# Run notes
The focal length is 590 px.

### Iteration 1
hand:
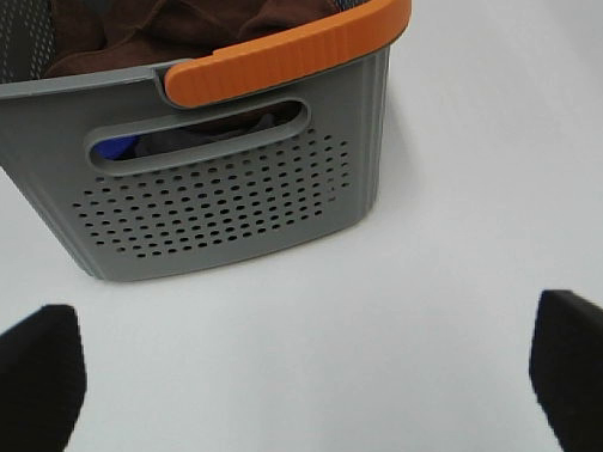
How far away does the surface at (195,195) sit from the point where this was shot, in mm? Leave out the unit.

360

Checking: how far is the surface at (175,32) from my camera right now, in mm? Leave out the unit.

461

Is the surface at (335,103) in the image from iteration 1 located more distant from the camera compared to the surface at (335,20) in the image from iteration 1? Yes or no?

yes


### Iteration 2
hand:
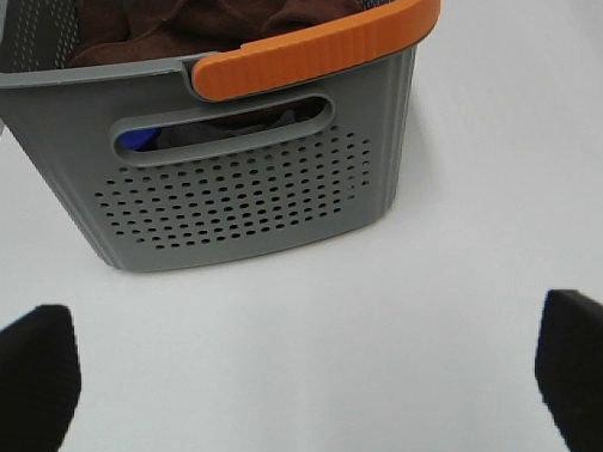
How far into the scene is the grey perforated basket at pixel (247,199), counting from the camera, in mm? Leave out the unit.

373


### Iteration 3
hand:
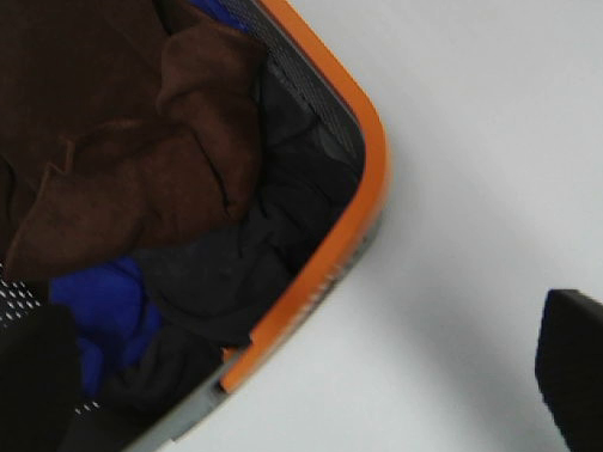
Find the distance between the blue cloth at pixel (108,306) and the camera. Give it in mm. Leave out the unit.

421

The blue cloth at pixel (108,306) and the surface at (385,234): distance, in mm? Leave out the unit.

208

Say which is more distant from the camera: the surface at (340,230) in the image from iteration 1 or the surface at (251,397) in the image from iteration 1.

surface at (340,230) in the image from iteration 1

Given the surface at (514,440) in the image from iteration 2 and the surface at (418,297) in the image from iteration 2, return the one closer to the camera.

surface at (514,440) in the image from iteration 2


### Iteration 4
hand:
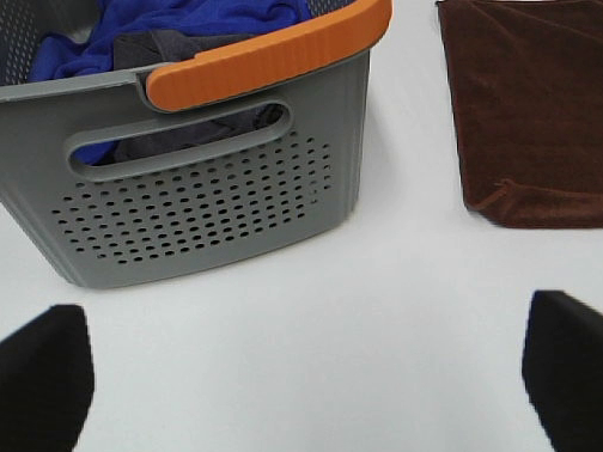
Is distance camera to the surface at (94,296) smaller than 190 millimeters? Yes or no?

no

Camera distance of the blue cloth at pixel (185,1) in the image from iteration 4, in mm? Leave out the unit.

556

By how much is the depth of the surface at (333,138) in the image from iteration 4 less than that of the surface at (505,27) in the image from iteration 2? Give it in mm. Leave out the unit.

222

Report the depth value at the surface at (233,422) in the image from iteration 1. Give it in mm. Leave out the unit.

368

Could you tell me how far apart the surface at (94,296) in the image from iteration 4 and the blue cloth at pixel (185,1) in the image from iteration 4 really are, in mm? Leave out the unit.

297

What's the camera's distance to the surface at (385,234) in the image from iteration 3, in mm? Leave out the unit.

452

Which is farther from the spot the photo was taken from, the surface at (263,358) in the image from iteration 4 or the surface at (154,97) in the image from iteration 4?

surface at (263,358) in the image from iteration 4

